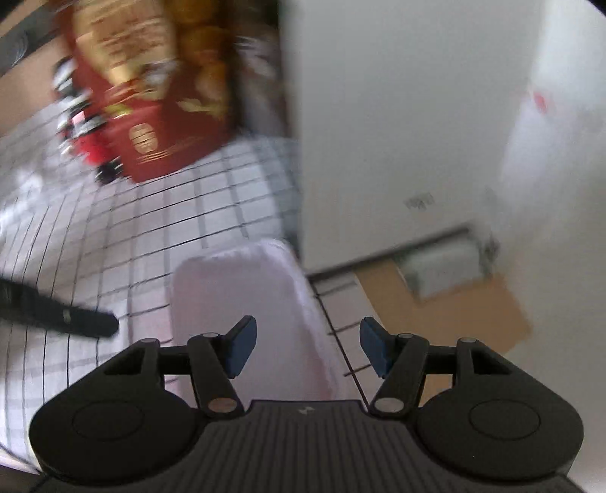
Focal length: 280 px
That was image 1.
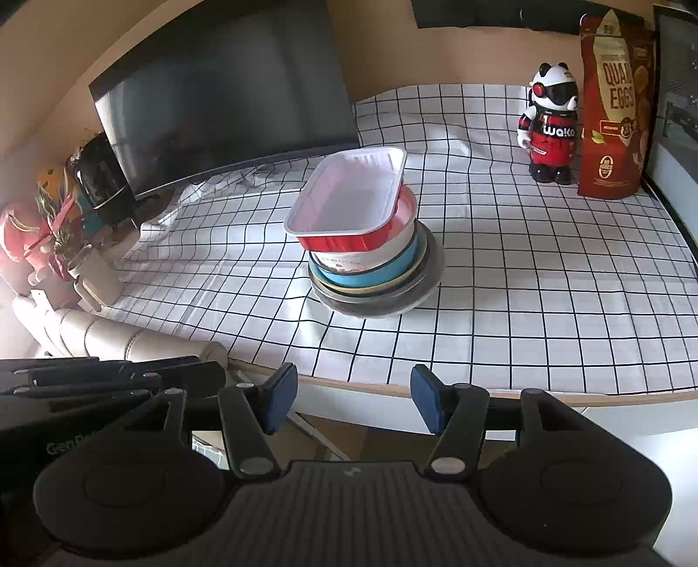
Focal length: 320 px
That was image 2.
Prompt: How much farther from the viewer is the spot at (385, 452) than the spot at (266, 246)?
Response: It's 41.3 centimetres deeper.

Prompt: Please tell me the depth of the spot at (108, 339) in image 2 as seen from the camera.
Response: About 47.2 centimetres.

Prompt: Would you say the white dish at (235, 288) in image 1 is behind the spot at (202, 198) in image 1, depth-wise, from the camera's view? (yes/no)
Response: no

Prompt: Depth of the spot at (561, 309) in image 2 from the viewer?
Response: Maybe 37.6 centimetres.

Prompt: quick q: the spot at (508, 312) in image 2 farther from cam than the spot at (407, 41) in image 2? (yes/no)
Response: no

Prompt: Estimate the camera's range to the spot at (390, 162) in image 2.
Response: Roughly 39.2 centimetres.

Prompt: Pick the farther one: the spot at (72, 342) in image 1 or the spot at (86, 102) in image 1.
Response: Farther: the spot at (86, 102) in image 1

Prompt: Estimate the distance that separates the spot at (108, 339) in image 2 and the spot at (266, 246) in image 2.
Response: Somewhere around 35.6 centimetres.

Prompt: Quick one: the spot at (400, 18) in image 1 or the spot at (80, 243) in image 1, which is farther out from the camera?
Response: I'd go with the spot at (80, 243) in image 1.

